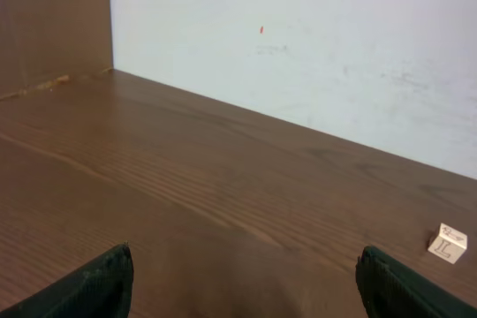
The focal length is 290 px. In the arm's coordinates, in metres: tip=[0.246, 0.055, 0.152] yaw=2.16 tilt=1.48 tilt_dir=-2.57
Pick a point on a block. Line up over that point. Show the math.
Block: pixel (449, 241)
Spot straight below the gripper: below the picture
Offset right in the picture ≈ 0.272 m
Offset up in the picture ≈ 0.174 m
Picture right, in the arm's axes = (cos(yaw), sin(yaw)) = (cos(2.16), sin(2.16)) = (-0.556, 0.831)
Picture up, in the arm's axes = (-sin(yaw), cos(yaw)) = (-0.831, -0.556)
Move = offset right × picture right + offset up × picture up = 0.272 × (-0.556, 0.831) + 0.174 × (-0.831, -0.556) = (-0.296, 0.129) m
New position = tip + move = (0.246, 0.055) + (-0.296, 0.129) = (-0.050, 0.184) m
Distance to move = √((-0.296)² + 0.129²) = 0.323 m
Lined up before the move (within 0.02 m)? 0.323 ≥ 0.02, so no
